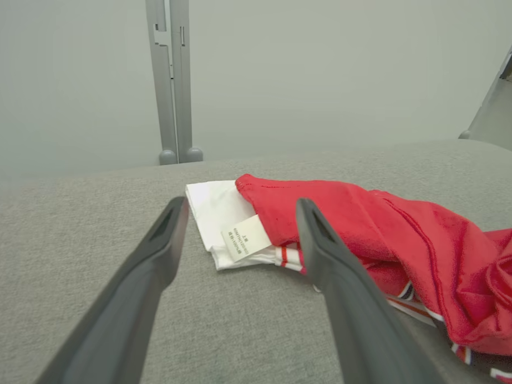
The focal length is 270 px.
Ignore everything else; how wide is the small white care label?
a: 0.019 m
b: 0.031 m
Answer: b
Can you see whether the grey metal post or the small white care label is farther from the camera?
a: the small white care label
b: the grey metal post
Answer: b
